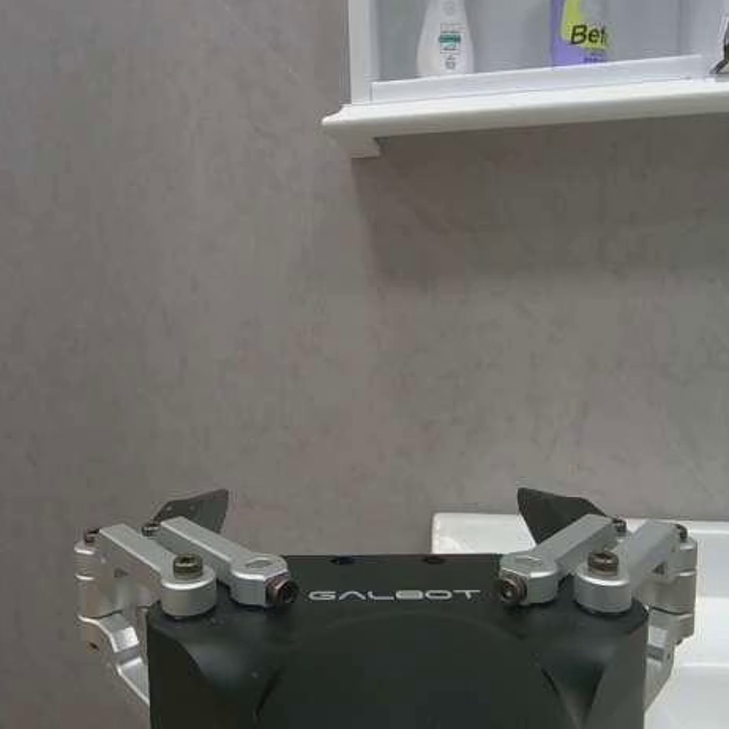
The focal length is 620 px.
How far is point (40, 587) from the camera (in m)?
0.752
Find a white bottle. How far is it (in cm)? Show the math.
Pixel: (442, 54)
Endpoints: (423, 24), (467, 24)
Span in the image = 467 - 423 = 44 px
True span ~ 3.7 cm
Distance from the camera = focal length * true span / span in the image = 620 * 3.7 / 44 = 52.1 cm
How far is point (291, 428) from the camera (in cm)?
66.5
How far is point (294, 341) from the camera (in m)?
0.651
